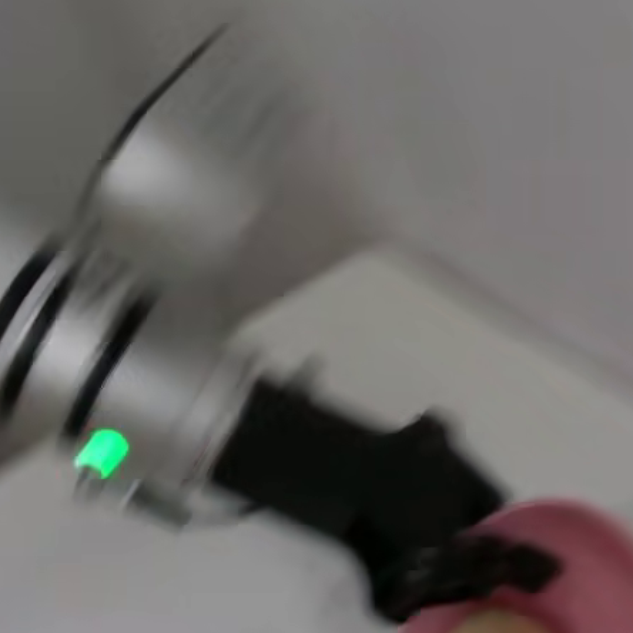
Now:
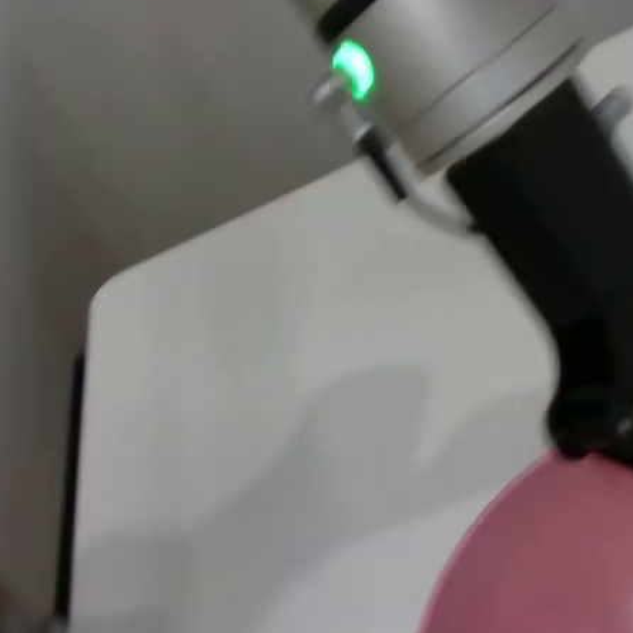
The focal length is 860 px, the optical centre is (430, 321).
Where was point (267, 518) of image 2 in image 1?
out of view
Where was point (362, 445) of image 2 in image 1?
out of view
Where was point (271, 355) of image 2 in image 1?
out of view
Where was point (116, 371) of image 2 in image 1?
out of view
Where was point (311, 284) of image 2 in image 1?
[9, 574]
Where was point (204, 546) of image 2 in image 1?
out of view
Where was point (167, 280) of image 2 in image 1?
out of view
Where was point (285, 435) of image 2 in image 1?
out of view
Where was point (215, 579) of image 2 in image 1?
out of view
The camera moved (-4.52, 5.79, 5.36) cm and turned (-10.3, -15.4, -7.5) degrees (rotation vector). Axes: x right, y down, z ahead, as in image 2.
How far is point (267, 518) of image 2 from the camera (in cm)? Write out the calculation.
In image 1: out of view, so can't triangulate
Estimated depth ≈ 49.3 cm
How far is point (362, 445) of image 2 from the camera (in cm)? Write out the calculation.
In image 1: out of view, so can't triangulate
Estimated depth ≈ 50.6 cm
